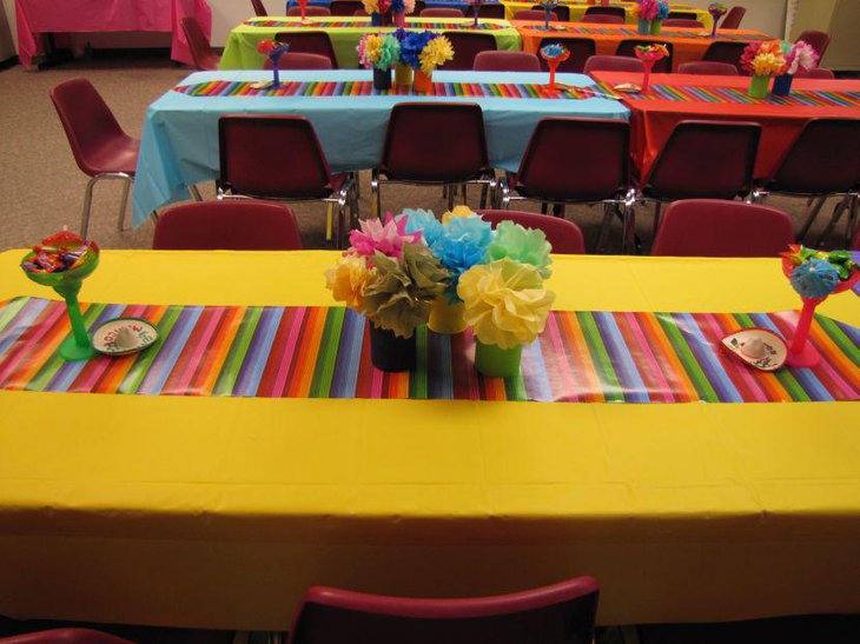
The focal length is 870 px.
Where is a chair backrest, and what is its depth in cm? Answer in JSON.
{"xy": [227, 227], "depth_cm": 245.3}
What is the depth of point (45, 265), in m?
1.864
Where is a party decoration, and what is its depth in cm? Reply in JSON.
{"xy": [66, 280], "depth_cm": 188.7}
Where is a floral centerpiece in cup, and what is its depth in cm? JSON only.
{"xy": [389, 287], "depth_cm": 179.4}
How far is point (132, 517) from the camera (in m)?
1.670
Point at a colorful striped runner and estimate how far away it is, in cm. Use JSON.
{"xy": [399, 91], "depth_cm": 375.0}
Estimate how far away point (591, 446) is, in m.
1.780
